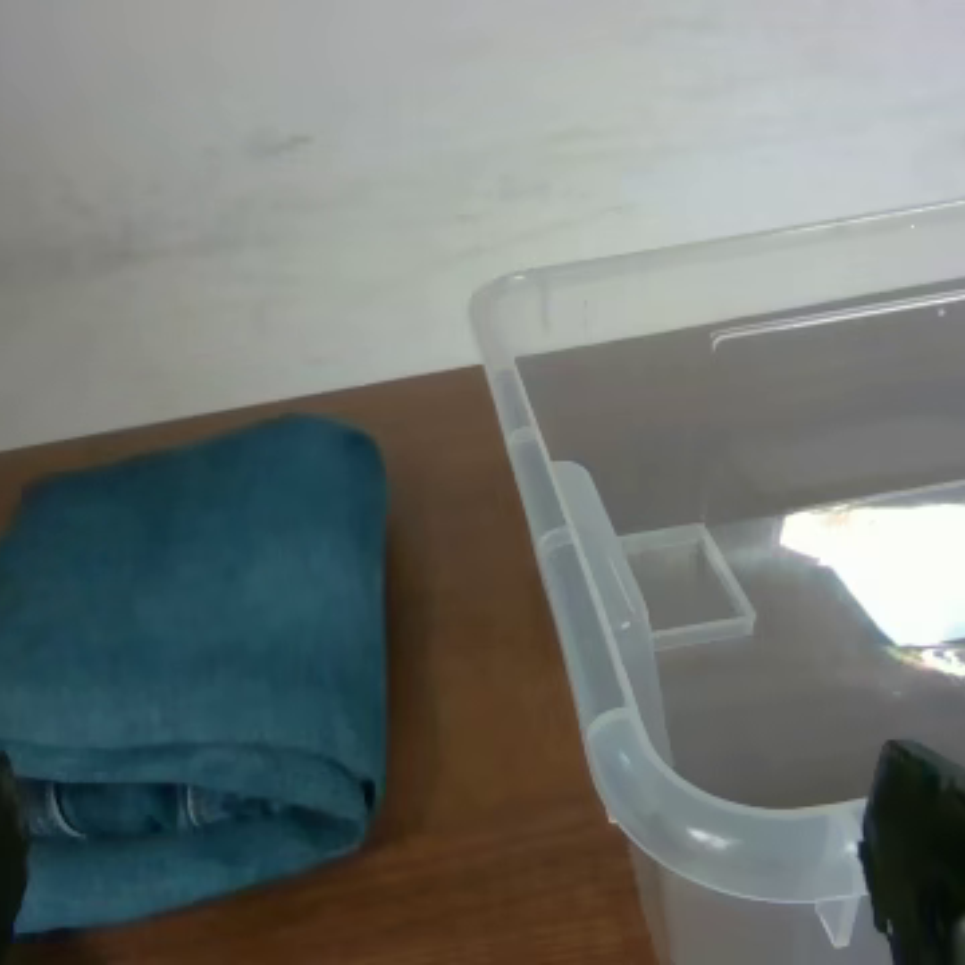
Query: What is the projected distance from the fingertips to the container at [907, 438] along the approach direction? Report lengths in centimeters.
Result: That'd be 29.2 cm.
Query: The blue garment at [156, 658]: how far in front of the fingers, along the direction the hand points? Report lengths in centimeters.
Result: Still 18.6 cm.
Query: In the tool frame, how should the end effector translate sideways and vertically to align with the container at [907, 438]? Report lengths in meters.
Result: The alignment correction needed for the container at [907, 438] in the gripper's own frame is 0.206 m right and 0.081 m down.
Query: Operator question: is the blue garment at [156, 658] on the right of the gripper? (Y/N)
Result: N.
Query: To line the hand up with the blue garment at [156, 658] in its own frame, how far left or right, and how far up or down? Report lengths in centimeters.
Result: To center the blue garment at [156, 658] on the tool axis, the gripper moves 10.8 cm left and 12.4 cm down.
